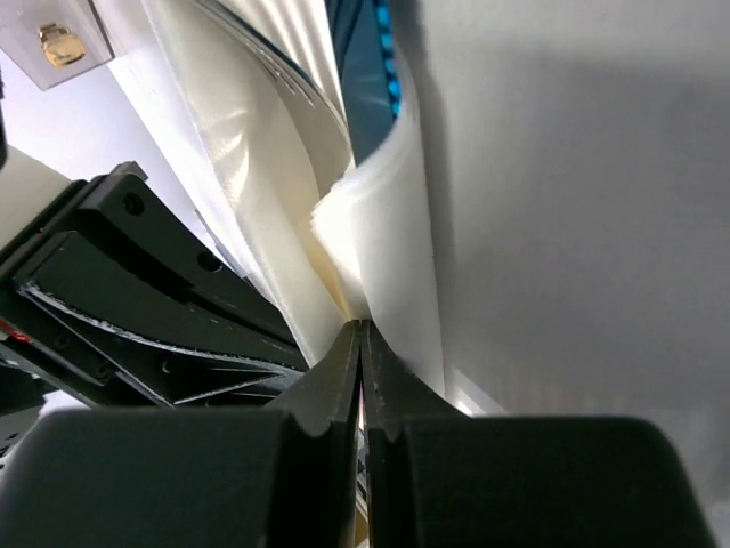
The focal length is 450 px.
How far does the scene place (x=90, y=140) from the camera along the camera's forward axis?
24.35 inches

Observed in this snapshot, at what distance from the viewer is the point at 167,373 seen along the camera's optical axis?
0.168 meters

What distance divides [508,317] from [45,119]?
0.676 meters

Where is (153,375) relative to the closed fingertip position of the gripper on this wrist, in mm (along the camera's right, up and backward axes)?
(-77, -20, -15)

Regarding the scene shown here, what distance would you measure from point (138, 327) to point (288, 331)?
5.5 cm

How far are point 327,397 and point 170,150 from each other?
1.899ft

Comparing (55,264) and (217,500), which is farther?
(55,264)

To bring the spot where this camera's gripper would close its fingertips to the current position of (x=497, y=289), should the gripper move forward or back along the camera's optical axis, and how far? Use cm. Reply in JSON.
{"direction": "back", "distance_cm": 2.8}

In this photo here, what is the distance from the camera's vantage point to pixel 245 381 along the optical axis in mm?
180

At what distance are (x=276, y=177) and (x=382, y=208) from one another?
5.8cm

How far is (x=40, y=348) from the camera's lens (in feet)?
0.467

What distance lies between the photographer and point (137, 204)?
0.156 metres

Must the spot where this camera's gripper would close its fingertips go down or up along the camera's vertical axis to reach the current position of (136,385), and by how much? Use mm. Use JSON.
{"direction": "down", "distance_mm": 24}

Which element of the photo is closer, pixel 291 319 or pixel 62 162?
pixel 291 319

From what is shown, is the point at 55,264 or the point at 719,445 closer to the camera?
the point at 719,445

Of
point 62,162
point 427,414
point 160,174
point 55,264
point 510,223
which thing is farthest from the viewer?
point 160,174

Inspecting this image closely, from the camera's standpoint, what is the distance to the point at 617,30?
0.202 feet

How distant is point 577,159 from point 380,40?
4.4 cm

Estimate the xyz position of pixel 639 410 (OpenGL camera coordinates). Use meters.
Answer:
(0.064, -0.032, -0.102)

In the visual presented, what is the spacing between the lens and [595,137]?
73 mm

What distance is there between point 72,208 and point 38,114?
22.40 inches

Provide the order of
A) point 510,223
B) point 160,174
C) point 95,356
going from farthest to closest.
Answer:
point 160,174 > point 95,356 > point 510,223

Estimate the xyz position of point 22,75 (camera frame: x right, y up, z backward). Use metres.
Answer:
(-0.420, 0.241, -0.544)

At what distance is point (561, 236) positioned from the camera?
0.092 metres

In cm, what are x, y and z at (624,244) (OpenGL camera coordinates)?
(4.7, 0.5, -8.1)

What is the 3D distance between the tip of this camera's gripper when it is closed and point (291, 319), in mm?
26

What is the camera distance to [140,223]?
151 mm
